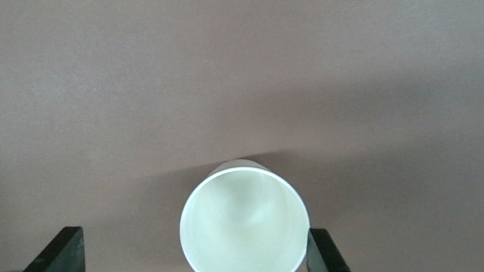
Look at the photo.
Hey, is the cup located at <244, 234> within 30 cm of your fingertips right now? Return a boolean.

true

